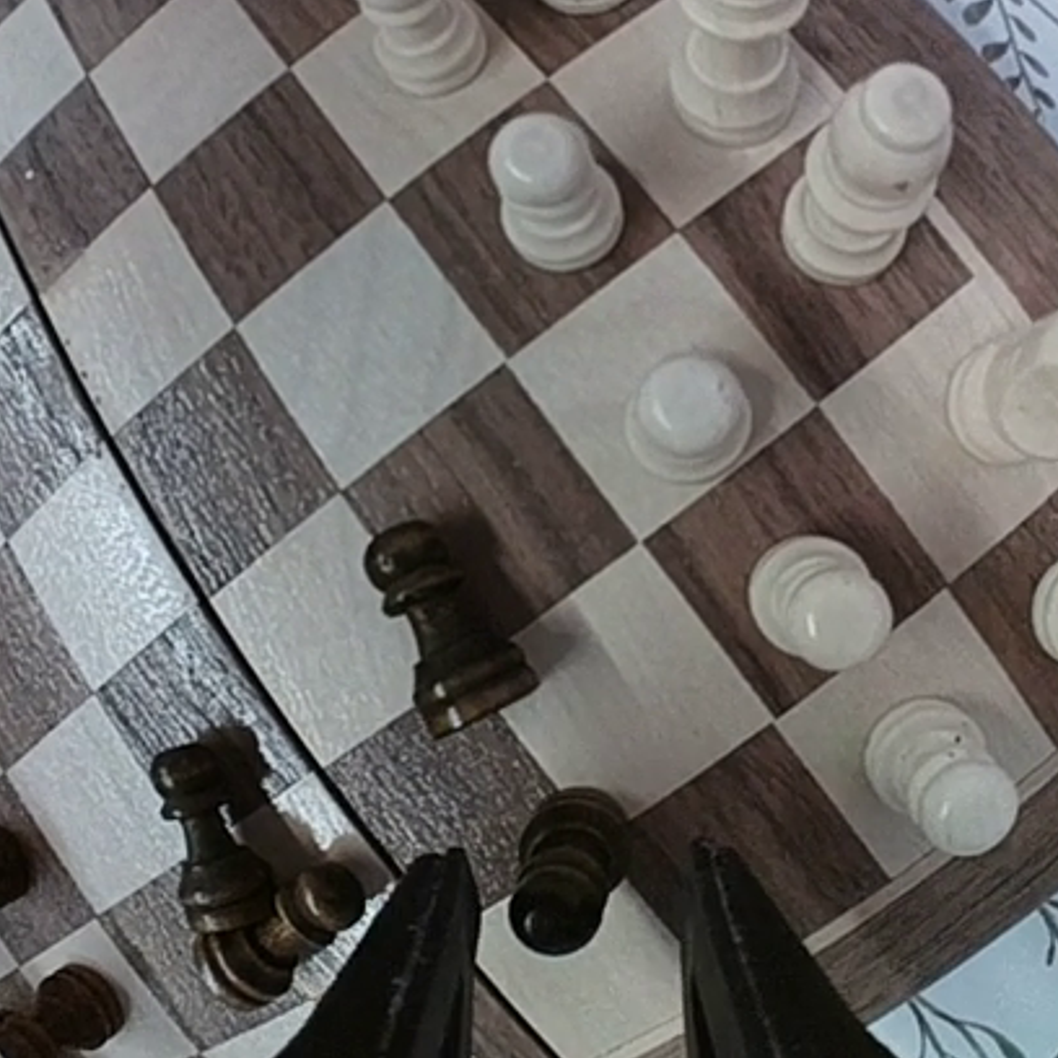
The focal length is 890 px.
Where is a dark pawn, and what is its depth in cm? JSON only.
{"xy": [473, 672], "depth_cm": 10.4}
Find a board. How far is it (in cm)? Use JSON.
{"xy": [128, 304], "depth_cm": 13.0}
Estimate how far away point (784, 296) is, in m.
0.12
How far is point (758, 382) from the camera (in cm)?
11.6
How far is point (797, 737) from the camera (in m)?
0.11
